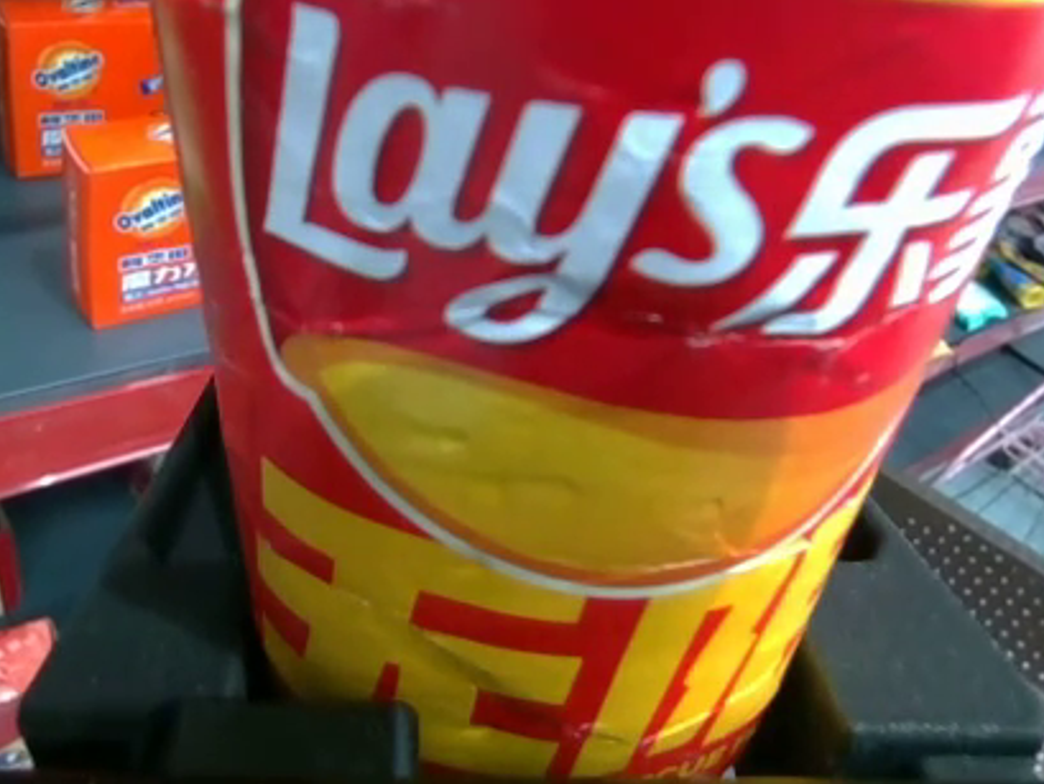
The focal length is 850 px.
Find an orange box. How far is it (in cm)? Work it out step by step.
Pixel: (136, 282)
Edges: (110, 124), (141, 318)
Span in the image = sqrt((141 - 110)^2 + (318 - 124)^2) = 196 px
True span ≈ 10.2 cm
Depth = focal length * true span / span in the image = 850 * 10.2 / 196 = 44.2 cm
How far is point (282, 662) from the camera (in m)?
0.076
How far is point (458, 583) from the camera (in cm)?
6.2
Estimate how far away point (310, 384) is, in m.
0.058
